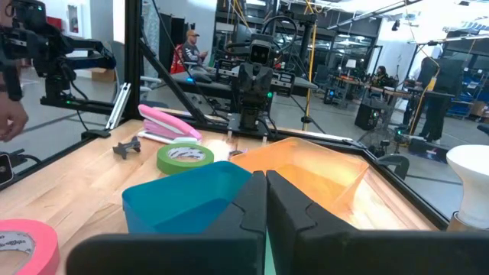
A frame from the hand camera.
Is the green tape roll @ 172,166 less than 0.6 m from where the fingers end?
yes
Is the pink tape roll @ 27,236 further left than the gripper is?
yes
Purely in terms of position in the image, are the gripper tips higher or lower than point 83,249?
higher
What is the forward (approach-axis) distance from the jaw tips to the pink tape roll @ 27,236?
0.119 m
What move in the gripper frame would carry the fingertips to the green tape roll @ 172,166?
0.146 m left; 0.162 m down; 0.332 m forward
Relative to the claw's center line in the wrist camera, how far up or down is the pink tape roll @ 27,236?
0.140 m down
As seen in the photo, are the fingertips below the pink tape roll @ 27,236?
no
